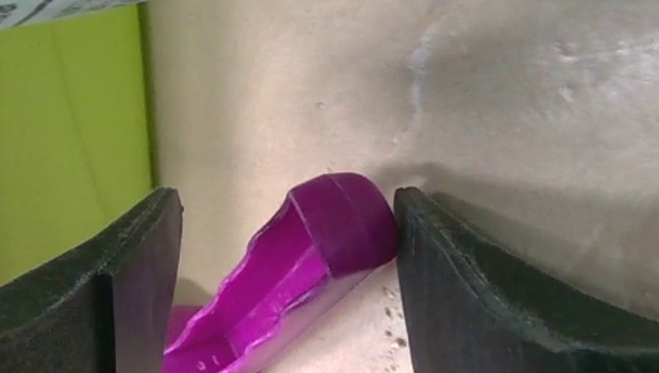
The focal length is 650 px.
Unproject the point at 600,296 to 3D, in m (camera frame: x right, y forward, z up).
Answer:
(0.050, 0.124, -0.020)

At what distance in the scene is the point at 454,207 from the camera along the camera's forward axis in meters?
0.15

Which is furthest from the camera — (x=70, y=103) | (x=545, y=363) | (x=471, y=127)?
(x=70, y=103)

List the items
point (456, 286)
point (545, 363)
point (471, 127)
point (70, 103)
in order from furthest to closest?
1. point (70, 103)
2. point (471, 127)
3. point (456, 286)
4. point (545, 363)

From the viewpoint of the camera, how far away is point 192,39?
219 mm

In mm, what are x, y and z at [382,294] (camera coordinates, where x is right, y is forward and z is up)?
(13, 169, -27)

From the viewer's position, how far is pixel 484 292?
89mm

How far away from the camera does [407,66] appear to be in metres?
0.15

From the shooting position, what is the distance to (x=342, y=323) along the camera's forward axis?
18.3cm

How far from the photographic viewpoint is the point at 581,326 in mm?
75

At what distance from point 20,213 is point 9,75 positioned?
0.04 m

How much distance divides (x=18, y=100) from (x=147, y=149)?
0.06m

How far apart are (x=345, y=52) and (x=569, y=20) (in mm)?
61

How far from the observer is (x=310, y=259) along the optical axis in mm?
149

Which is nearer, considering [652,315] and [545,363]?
[545,363]

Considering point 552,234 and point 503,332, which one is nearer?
point 503,332

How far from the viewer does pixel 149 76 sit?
0.808 feet

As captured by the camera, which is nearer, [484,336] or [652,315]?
[484,336]

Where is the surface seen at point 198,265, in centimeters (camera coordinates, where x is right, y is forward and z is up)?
(-4.9, 24.2, -2.9)

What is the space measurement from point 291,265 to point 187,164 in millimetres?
93

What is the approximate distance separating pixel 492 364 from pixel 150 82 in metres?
0.20

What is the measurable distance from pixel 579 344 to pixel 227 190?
0.539 ft

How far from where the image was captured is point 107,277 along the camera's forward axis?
0.301 ft
